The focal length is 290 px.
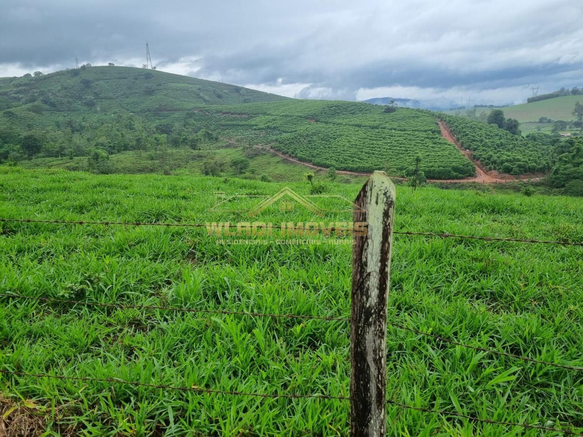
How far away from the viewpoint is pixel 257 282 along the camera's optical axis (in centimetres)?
325

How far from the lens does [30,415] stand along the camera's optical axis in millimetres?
1910

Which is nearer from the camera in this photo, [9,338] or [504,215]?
[9,338]

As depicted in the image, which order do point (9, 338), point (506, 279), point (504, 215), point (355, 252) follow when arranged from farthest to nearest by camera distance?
1. point (504, 215)
2. point (506, 279)
3. point (9, 338)
4. point (355, 252)

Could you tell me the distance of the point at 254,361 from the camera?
2359 millimetres

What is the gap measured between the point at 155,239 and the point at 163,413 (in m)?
2.78

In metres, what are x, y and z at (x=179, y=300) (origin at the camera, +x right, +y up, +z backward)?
(-1.18, -0.87, -3.08)

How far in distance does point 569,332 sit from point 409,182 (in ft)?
63.1

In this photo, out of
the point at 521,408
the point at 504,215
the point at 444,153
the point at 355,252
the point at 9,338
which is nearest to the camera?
the point at 355,252

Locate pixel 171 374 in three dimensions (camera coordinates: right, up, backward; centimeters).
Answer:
(-89, -116, -217)

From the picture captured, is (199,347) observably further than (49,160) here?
No

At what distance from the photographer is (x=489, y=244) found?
4301 millimetres

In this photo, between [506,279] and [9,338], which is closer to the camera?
[9,338]

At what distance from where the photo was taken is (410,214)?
5945 millimetres

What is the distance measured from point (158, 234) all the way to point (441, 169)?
178ft

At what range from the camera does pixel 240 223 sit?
203 inches

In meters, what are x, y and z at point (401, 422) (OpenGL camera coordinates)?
(0.71, -1.31, -1.88)

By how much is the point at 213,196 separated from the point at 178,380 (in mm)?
5697

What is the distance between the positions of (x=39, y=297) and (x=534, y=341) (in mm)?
4816

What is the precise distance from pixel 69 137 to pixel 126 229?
8386cm

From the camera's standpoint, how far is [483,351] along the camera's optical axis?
2434 mm

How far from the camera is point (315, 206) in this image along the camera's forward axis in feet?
20.9

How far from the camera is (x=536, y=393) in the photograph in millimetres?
2207
